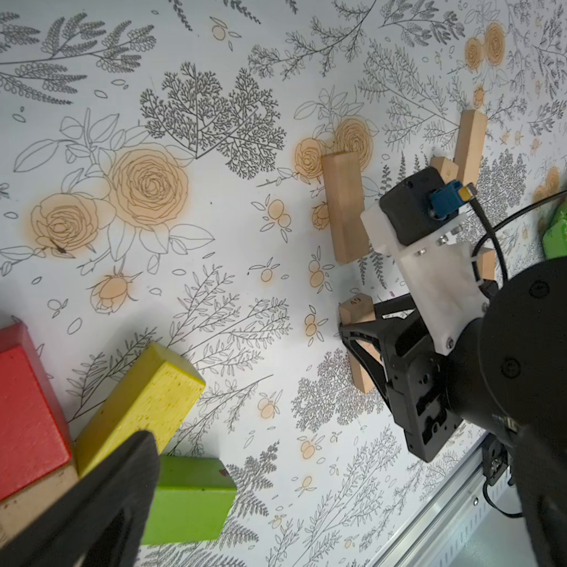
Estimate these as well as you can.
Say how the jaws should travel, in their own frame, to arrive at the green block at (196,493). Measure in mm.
75 millimeters to the left, 124 millimeters down, 61 millimeters forward.
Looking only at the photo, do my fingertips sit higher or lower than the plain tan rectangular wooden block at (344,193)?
Lower.
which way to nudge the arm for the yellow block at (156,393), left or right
Left.
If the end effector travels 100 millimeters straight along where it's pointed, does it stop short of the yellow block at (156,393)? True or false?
False.
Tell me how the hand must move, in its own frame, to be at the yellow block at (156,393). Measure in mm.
87 millimeters to the left, 61 millimeters down, 69 millimeters forward.
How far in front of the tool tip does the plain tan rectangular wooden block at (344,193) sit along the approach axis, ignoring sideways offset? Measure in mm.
185 millimeters.
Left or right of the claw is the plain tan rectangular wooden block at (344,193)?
Right.
